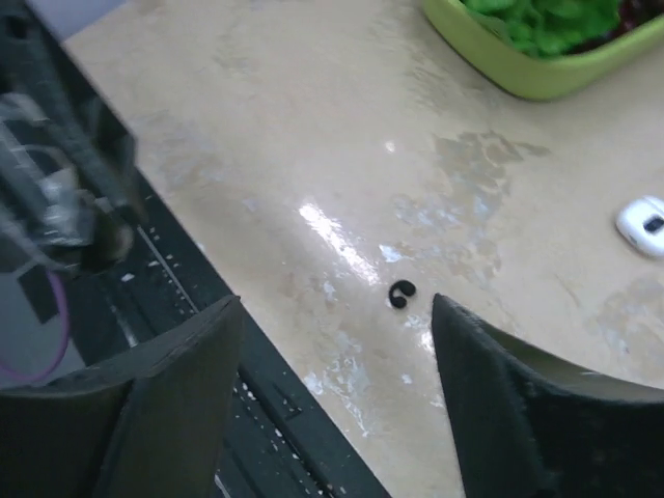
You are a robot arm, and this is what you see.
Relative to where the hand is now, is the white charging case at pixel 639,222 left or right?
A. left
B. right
B
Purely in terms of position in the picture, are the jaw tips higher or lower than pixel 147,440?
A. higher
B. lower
A
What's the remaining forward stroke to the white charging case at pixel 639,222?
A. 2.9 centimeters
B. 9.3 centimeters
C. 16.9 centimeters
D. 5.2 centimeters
C
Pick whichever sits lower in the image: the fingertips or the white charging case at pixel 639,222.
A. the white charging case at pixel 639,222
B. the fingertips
B
